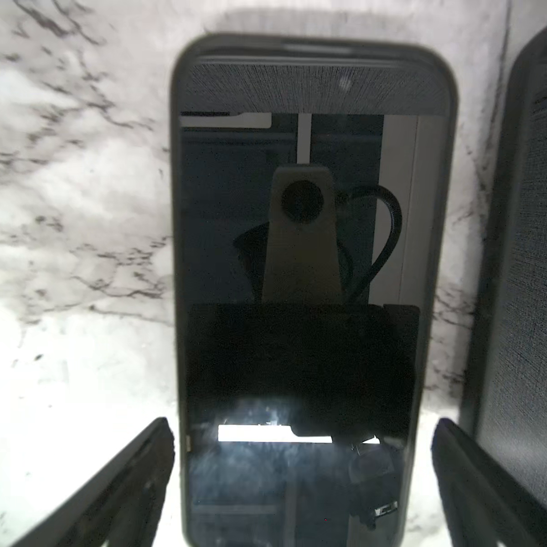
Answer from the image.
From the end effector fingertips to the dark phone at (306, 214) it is 6.4 centimetres.
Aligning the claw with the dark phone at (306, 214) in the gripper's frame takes 0.2 centimetres right and 5.9 centimetres up.
